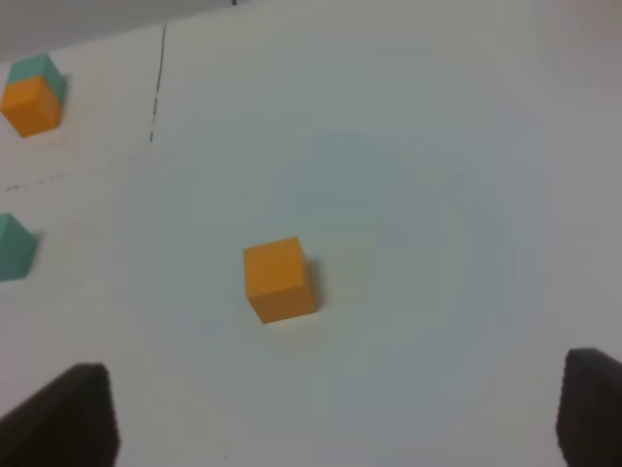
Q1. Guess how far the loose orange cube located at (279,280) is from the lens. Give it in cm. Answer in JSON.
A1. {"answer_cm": 38.1}

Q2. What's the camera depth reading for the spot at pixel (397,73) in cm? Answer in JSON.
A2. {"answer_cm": 56.0}

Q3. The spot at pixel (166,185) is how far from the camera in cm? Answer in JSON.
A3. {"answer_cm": 52.2}

